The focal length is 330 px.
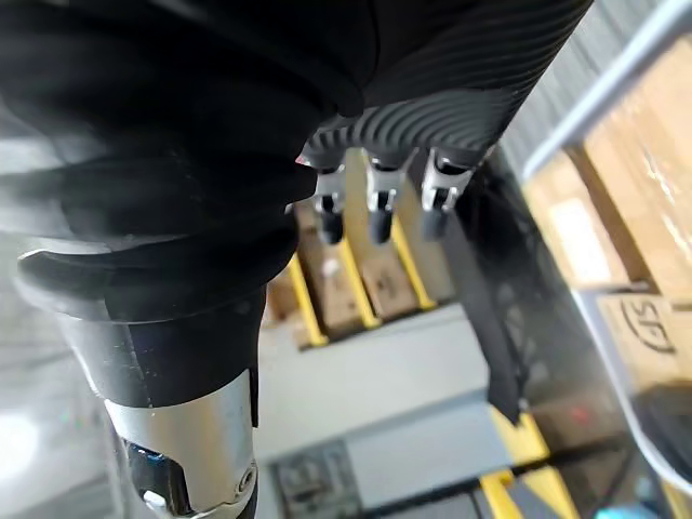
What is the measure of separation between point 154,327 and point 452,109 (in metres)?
0.084

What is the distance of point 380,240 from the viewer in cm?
21.6

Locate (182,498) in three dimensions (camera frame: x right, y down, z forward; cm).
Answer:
(-4.0, 5.8, 8.5)

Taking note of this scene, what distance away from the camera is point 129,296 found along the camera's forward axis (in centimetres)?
5.9

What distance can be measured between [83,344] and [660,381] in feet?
1.800

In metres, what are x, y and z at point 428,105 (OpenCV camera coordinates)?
(0.022, -0.041, 0.080)

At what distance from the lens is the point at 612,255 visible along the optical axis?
0.403m

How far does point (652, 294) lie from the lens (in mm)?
360

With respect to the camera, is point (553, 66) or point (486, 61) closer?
point (486, 61)

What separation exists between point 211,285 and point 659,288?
1.535 ft

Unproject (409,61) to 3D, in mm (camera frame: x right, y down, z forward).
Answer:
(14, -40, 62)

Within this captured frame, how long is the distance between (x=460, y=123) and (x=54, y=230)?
3.57 inches

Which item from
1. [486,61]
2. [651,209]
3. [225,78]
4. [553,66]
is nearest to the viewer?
[225,78]

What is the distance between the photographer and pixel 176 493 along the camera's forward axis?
3.28 inches

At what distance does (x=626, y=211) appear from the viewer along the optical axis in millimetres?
355

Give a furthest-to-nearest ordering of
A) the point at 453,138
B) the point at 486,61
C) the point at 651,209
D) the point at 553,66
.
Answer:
the point at 553,66 → the point at 651,209 → the point at 453,138 → the point at 486,61

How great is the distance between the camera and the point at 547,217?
503 millimetres

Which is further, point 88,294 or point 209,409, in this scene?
point 209,409

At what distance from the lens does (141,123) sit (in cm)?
4.3

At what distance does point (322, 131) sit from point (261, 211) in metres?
0.034

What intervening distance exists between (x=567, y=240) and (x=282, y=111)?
1.779ft

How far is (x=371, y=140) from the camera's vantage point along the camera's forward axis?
3.84 inches
